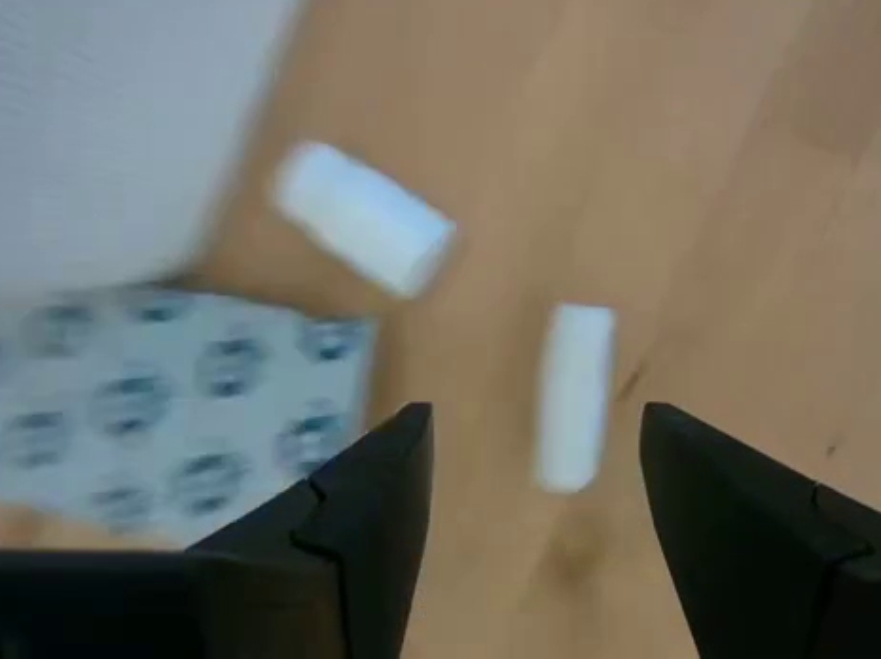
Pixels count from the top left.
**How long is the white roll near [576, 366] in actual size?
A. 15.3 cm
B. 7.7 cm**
B

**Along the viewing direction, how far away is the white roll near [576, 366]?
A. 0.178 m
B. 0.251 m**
B

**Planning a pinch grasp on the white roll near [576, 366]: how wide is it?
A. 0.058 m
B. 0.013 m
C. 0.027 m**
C

